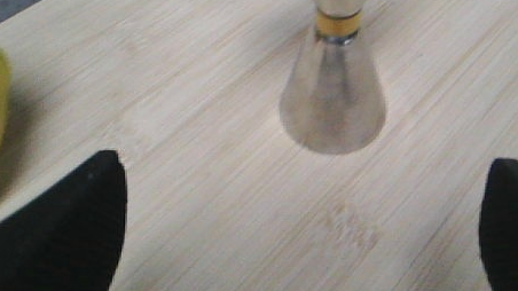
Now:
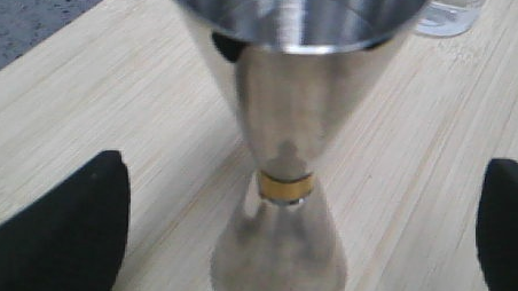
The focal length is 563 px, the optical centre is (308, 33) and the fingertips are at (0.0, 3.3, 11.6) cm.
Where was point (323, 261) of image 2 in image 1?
[362, 95]
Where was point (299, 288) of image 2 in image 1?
[341, 113]
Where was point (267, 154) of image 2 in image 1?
out of view
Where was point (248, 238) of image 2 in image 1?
[305, 70]
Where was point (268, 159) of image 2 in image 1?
out of view
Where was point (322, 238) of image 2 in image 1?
[363, 76]
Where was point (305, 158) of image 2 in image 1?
out of view
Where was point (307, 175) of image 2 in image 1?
[352, 15]
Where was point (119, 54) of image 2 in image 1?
out of view
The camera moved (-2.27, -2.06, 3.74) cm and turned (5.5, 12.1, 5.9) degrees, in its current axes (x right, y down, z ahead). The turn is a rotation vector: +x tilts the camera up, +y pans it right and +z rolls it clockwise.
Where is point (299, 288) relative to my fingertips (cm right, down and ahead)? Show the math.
Same point in image 1: (341, 113)
Lens distortion: small
Without the rotation = (341, 113) rotated by (-5.5, -12.1, -5.9) degrees = (232, 172)
Disparity in y = 172 - 288 = -116 px
Pixels from centre = 172 - 33 = 139 px
Depth = (focal length * move down - pixels from centre * move ahead) / disparity = (563 * (-2.06) - 139 * 3.74) / (-116) = (-1159.78 - 519.86) / (-116) = -1679.64 / (-116) = 14.5 cm
Right of the camera = (x - centre x) * depth / focal length = (299 - 308) * 14.5 / 563 = -0.2 cm
Down from the camera = (y - centre y) * depth / focal length = (288 - 33) * 14.5 / 563 = 6.6 cm
Offset = (right, down, depth) - fingertips = (-0.2, 6.6, 14.5) - (0.0, 3.3, 11.6) = (-0.2, 3.3, 2.9) cm
Between the fingers? no
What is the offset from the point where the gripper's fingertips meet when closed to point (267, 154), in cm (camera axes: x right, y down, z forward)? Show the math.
Same point in image 1: out of view, so can't triangulate
Depth ~ 11.4 cm
Right of the camera = (x - centre x) * depth / focal length = (267 - 308) * 11.4 / 563 = -0.8 cm
Down from the camera = (y - centre y) * depth / focal length = (154 - 33) * 11.4 / 563 = 2.5 cm
Offset = (right, down, depth) - fingertips = (-0.8, 2.5, 11.4) - (0.0, 3.3, 11.6) = (-0.8, -0.8, -0.2) cm
Between the fingers? yes
